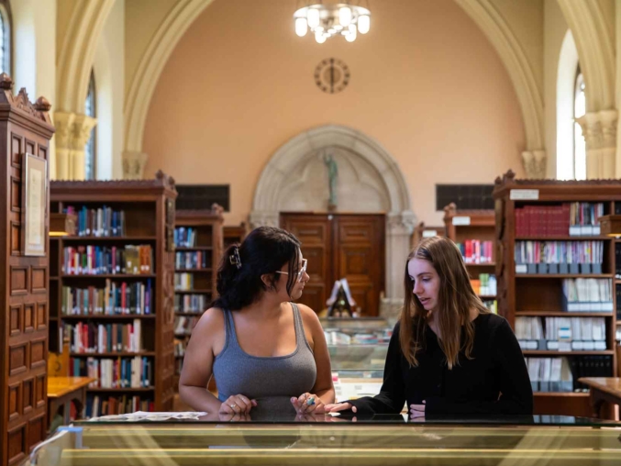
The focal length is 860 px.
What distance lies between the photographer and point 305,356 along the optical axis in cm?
248

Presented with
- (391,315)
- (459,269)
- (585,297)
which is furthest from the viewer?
(391,315)

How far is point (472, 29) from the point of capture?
15.4 m

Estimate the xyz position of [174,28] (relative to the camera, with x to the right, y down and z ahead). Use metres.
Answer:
(-2.25, -3.38, 14.29)

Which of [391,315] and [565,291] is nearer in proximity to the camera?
[565,291]

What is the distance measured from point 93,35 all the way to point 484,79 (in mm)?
7302

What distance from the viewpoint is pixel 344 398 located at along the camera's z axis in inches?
147

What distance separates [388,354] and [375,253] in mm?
13103

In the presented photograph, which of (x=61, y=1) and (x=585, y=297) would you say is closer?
(x=585, y=297)

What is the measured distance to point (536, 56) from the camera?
14345 millimetres

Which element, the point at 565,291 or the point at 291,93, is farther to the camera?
the point at 291,93

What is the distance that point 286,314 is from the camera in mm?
2569

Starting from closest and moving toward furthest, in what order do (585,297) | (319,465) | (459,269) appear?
(319,465) → (459,269) → (585,297)

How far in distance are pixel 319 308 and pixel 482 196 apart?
3.50 m

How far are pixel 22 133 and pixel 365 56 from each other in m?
10.6

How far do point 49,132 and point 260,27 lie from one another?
1010 centimetres

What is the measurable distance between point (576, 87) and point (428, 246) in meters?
12.1

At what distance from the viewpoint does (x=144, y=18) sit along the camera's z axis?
14.4 metres

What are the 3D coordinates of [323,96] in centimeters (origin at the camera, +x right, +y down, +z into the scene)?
(23, -242, 1533)

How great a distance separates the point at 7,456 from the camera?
507cm

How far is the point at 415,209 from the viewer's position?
15.2 metres

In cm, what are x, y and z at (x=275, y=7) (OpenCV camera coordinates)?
(-62, -401, 1536)

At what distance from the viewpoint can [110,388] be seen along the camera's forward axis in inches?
320
